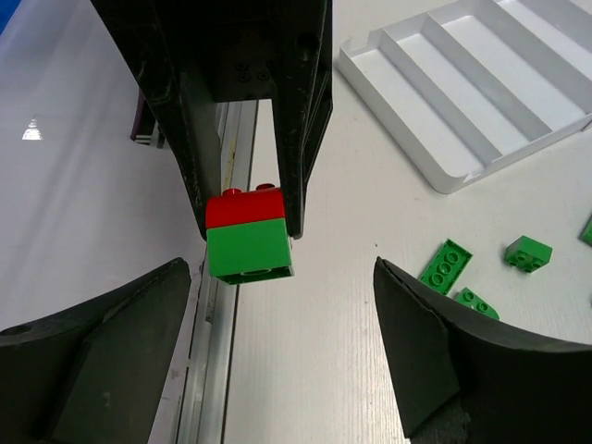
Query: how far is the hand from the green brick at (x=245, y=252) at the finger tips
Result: 0.7 inches
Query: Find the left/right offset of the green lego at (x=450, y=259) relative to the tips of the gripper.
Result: right 6.9 inches
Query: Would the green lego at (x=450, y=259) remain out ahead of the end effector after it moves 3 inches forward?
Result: yep
